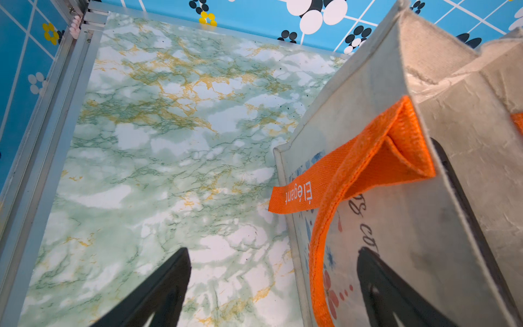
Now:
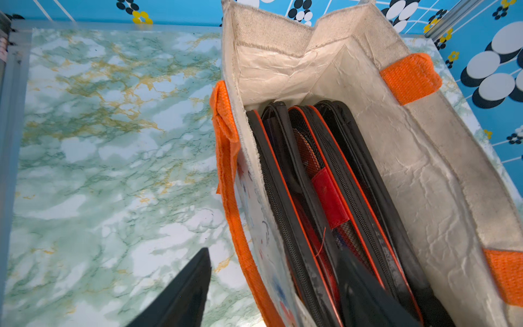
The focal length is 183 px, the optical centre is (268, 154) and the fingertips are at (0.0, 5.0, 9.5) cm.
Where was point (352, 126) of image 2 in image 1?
[449, 167]
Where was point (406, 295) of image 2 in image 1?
out of view
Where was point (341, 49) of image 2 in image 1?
[457, 82]
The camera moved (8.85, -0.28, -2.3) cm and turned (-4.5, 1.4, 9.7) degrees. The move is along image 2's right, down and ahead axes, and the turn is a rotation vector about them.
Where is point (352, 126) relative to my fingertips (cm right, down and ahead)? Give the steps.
Match in image 1: (449, 167)
Lens distortion: small
Without the rotation = (449, 167) rotated by (4.5, -1.4, -9.7) degrees = (439, 123)
Shift in x = 439 − 352 = 87 px
Pixels from centre = 439 − 268 = 171 px
Depth = (focal length × move right − pixels from centre × move ahead) ÷ shift = (183 × 8.85 − 171 × (-2.3)) ÷ 87 = (1619.55 − (-393.3)) ÷ 87 = 2012.85 ÷ 87 = 23.1 cm
Right of the camera ≈ 10.5 cm
Down from the camera ≈ -3.3 cm
From the fingertips = (right, down, depth) − fingertips = (10.5, -3.3, 23.1) − (0.0, 5.0, 9.5) = (10.5, -8.3, 13.6) cm
Would closing now pinch that exact spot? no
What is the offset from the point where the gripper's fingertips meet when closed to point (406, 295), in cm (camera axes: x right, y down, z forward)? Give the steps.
Match in image 1: out of view, so can't triangulate
Depth by eye ≈ 19.0 cm
Right of the camera ≈ 14.3 cm
Down from the camera ≈ 13.7 cm
From the fingertips = (right, down, depth) − fingertips = (14.3, 13.7, 19.0) − (0.0, 5.0, 9.5) = (14.3, 8.7, 9.5) cm
Would closing now pinch that exact spot? no
